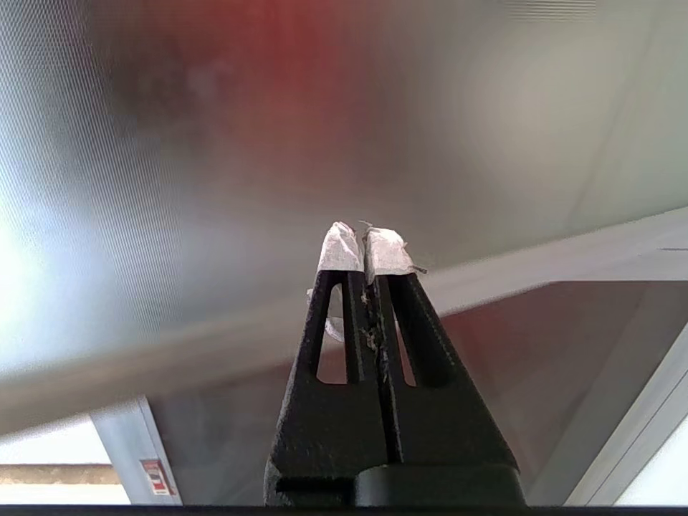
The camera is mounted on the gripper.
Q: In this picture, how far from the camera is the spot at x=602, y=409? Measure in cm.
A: 53.2cm.
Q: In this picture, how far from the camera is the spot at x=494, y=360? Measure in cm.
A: 46.7cm.
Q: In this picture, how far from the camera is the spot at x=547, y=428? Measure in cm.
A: 55.3cm.
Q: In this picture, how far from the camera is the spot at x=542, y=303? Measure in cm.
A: 41.9cm.
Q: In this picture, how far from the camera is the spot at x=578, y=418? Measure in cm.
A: 54.1cm.
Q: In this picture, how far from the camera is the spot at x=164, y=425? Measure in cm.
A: 49.8cm.
